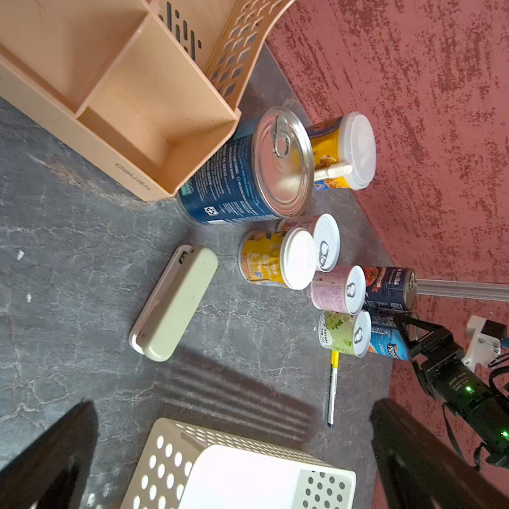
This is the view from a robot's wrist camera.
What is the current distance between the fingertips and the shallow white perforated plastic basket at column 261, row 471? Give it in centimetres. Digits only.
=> 37.5
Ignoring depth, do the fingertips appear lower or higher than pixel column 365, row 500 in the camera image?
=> higher
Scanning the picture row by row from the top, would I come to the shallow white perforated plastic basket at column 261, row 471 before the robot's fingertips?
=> no
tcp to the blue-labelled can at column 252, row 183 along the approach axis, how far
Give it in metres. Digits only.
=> 0.156
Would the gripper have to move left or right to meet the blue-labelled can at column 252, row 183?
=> right
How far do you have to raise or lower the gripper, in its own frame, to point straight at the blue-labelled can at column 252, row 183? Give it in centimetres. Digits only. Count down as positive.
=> -3.3
